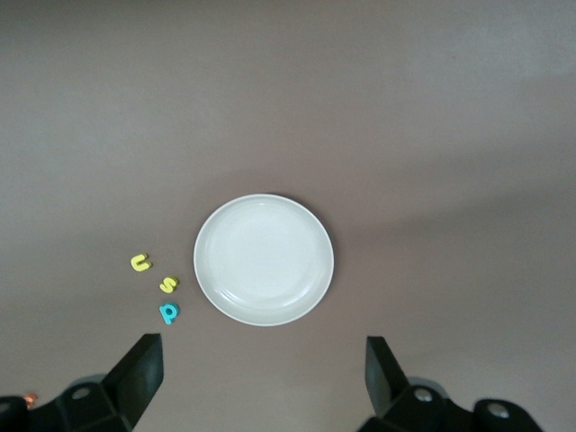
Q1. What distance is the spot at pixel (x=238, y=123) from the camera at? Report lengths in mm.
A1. 468 millimeters

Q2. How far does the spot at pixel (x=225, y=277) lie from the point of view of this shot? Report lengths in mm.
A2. 520 millimeters

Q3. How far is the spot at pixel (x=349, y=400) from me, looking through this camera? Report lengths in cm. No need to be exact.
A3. 57 centimeters

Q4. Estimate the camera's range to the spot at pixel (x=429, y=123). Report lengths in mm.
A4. 463 millimeters

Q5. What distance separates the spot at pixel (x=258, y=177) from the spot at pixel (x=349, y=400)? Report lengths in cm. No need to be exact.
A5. 39 centimeters

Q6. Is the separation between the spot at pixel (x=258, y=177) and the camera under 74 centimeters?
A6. yes

